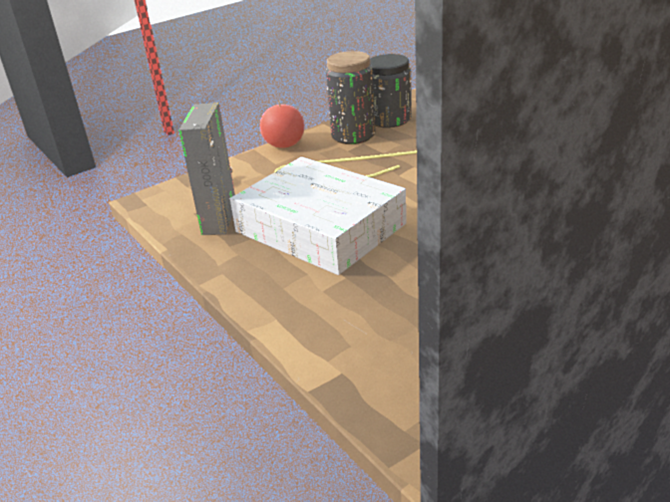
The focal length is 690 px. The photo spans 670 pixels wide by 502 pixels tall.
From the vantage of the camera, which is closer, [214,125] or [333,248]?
[333,248]

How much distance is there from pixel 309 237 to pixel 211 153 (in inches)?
7.35

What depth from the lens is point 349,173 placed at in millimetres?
1030

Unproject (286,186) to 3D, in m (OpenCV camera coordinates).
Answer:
(-0.071, -0.095, 1.011)

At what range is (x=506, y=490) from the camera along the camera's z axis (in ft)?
2.057

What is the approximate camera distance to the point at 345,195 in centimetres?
97.5

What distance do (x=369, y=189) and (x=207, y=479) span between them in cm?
103.3

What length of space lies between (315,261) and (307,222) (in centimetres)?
5.5

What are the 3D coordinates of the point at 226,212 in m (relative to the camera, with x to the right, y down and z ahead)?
(-0.163, -0.058, 1.034)

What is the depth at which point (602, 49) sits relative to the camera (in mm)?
438

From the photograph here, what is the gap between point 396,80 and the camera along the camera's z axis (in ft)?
4.087

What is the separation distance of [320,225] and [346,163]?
304mm

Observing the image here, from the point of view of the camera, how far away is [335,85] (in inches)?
47.00

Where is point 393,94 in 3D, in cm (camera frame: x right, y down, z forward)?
(10.6, -28.5, 125.9)

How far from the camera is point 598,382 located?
649mm

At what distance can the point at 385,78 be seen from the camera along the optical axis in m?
1.244

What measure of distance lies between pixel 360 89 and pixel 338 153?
0.118 metres

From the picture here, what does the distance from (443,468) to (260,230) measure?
0.523 meters

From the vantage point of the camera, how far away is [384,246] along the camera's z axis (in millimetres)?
966
